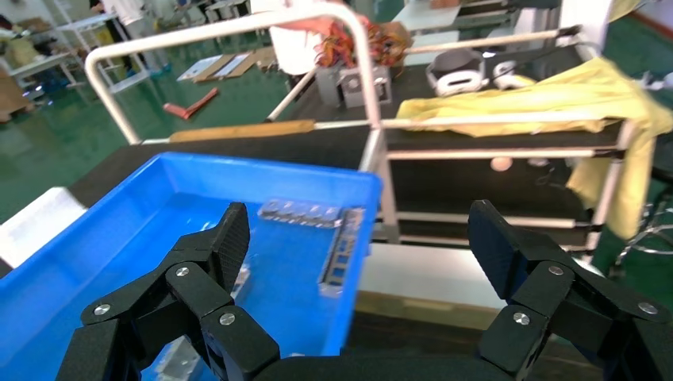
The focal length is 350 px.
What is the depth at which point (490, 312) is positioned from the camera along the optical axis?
0.55 meters

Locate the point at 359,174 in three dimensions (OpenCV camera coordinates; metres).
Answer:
(0.029, -0.028, 0.465)

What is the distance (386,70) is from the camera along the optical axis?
1.24 m

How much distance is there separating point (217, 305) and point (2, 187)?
4199mm

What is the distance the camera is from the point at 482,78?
118.6 cm

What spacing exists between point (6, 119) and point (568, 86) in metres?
5.92

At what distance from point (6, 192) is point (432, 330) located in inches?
154.36

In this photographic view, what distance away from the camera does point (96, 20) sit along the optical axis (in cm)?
494.2

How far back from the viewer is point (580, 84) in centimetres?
94.9

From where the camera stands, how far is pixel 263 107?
3.76 meters

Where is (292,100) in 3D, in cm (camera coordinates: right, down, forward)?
(-19.2, -40.5, 148.3)

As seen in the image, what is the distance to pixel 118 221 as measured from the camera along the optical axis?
471 millimetres

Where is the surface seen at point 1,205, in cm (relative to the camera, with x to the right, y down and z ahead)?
(-281.6, 8.8, 287.2)

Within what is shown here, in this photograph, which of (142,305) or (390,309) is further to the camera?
(390,309)

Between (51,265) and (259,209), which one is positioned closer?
(51,265)

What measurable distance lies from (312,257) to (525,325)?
1.225 ft

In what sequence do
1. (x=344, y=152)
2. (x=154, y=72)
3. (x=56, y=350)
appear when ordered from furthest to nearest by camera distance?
(x=154, y=72) → (x=344, y=152) → (x=56, y=350)

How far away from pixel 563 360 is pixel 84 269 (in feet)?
2.14

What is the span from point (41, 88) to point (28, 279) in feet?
19.68

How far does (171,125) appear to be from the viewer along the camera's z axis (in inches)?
143.43

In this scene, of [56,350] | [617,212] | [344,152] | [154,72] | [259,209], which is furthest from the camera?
[154,72]

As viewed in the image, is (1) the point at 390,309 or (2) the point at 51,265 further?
(1) the point at 390,309

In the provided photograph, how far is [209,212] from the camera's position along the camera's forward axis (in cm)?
52.7
